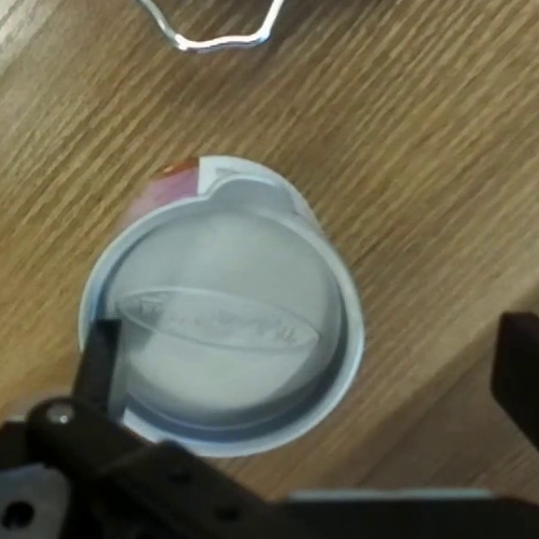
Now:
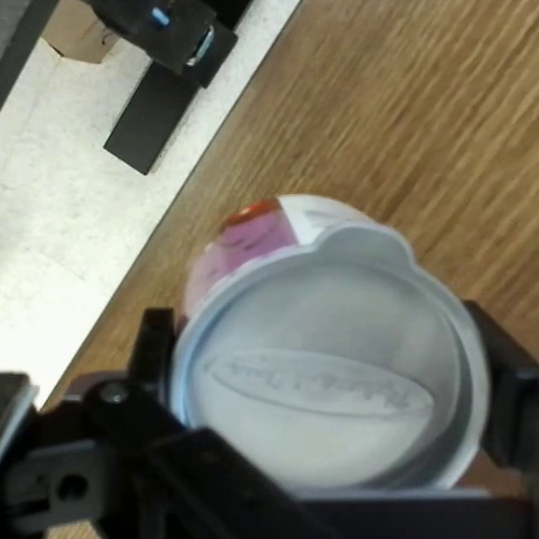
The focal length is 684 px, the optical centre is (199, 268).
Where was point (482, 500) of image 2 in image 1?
on the gripper
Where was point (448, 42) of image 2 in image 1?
out of view
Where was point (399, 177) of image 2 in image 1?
out of view
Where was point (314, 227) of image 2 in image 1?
moved
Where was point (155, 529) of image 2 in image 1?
on the gripper
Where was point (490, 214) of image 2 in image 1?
out of view
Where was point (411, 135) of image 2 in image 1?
out of view
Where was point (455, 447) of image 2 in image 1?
moved
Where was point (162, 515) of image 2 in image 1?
on the gripper
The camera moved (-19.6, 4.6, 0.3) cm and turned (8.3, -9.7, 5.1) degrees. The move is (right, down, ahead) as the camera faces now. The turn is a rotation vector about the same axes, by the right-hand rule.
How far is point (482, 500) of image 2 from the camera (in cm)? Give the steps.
In image 1: it moves with the camera, so can't triangulate
Estimated depth ~ 9.5 cm
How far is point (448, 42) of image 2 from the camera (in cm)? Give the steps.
In image 1: out of view, so can't triangulate
Estimated depth ~ 22.7 cm
